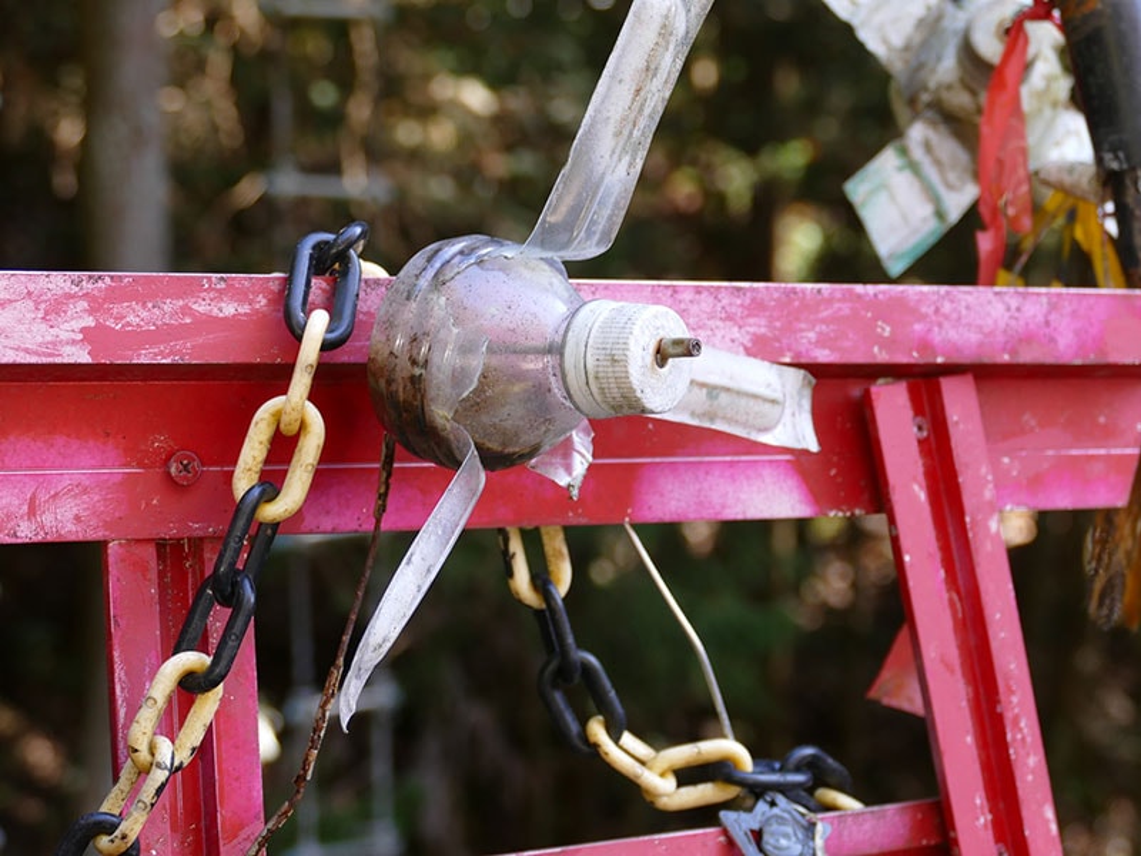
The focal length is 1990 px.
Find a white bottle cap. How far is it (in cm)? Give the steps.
Pixel: (622, 360)
Endpoints: (562, 344), (689, 377)
Size in the image = √((689 - 562)² + (377 - 344)²) = 131 px
True size ≈ 4.3 cm
Distance = focal length · true size / size in the image = 1990 · 4.3 / 131 = 65.3 cm
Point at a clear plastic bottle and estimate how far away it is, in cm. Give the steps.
Pixel: (511, 355)
Endpoints: (371, 350), (688, 361)
Size in the image = √((688 - 371)² + (361 - 350)²) = 317 px
True size ≈ 10.5 cm
Distance = focal length · true size / size in the image = 1990 · 10.5 / 317 = 65.9 cm
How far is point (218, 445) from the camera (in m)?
0.702
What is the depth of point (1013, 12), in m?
0.967
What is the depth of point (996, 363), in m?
0.809
